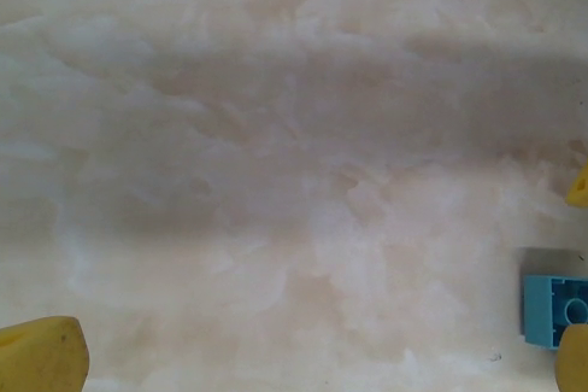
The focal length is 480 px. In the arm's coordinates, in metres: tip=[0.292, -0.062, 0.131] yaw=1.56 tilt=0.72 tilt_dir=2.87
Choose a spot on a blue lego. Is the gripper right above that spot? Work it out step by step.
Blue lego: at (558, 300)
Going straight down, the gripper lands at: (260, 312)
Offset right in the picture ≈ 0.135 m
Offset up in the picture ≈ 0.004 m
Picture right, in the arm's axes = (cos(yaw), sin(yaw)) = (cos(1.56), sin(1.56)) = (0.011, 1.000)
Picture up, in the arm's axes = (-sin(yaw), cos(yaw)) = (-1.000, 0.011)
Move = offset right × picture right + offset up × picture up = 0.135 × (0.011, 1.000) + 0.004 × (-1.000, 0.011) = (-0.003, 0.135) m
Goal = tip + move = (0.292, -0.062) + (-0.003, 0.135) = (0.289, 0.073) m
Length of the move = √((-0.003)² + 0.135²) = 0.135 m
Lined up (within 0.02 m)? 0.135 ≥ 0.02, so no
